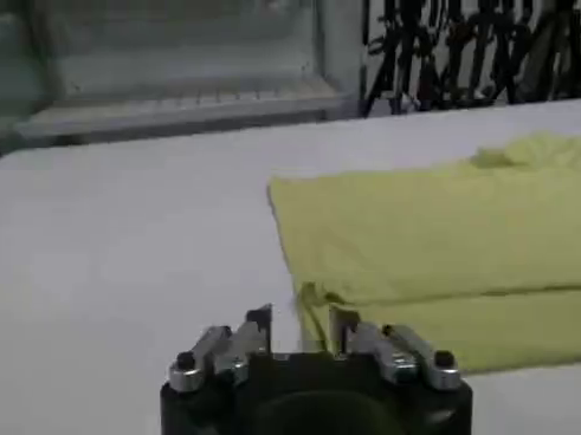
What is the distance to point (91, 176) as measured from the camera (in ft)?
1.752

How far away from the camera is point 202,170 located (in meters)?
0.533

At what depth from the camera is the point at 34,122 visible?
1040 millimetres

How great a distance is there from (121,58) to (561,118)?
49.74 inches

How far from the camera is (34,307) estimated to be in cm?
30.6

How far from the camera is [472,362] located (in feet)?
0.801

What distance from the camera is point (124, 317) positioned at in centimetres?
29.4

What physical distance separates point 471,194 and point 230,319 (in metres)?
0.307

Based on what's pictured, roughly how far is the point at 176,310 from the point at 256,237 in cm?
11.5

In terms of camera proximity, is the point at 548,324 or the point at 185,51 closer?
the point at 548,324

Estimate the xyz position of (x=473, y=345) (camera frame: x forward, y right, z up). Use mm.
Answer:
(256, 119, -84)

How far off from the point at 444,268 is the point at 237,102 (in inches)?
35.10

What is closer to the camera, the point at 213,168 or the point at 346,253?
the point at 346,253

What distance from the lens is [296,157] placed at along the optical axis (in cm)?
56.1

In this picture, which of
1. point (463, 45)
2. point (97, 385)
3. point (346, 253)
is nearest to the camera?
point (97, 385)

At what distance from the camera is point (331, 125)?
67.7 centimetres

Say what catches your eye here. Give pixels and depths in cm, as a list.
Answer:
- T-shirt [467, 232]: 37.4 cm

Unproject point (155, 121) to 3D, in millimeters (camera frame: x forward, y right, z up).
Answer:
(1058, -369, 263)
